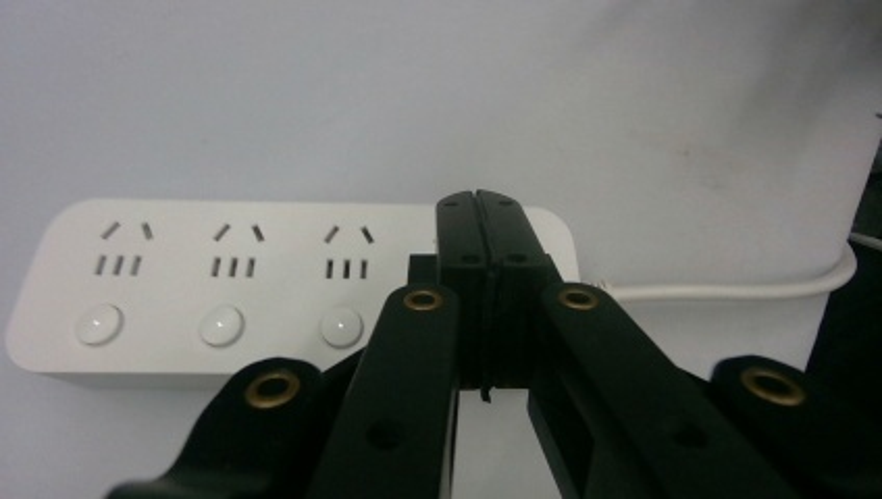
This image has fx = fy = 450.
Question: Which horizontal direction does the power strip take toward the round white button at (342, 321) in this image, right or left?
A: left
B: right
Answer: B

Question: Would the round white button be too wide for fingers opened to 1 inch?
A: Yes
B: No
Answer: B

